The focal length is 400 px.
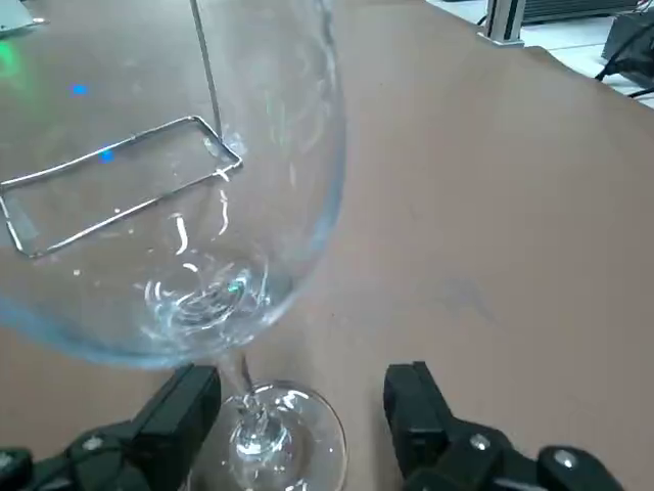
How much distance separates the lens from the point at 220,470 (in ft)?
0.544

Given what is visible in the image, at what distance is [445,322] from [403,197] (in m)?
0.125

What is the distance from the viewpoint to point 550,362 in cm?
19.6

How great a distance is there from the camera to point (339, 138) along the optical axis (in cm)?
39.6

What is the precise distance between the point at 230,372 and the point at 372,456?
0.081 meters

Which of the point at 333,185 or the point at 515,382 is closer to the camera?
the point at 515,382

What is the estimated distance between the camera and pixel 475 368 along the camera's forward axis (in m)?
0.196

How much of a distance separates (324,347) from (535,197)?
0.678 feet

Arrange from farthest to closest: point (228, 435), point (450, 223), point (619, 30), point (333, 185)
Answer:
point (619, 30) > point (333, 185) > point (450, 223) > point (228, 435)

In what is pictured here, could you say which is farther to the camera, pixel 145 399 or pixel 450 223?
pixel 450 223

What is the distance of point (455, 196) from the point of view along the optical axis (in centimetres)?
31.0

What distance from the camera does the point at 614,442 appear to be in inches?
6.51

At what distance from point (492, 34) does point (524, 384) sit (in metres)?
0.604

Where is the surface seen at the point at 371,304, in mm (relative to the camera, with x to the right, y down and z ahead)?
(24, 32, 232)

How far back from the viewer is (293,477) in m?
0.162

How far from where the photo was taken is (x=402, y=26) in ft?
2.436

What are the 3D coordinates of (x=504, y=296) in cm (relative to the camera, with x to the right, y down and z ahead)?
(10.2, 2.7, 23.0)
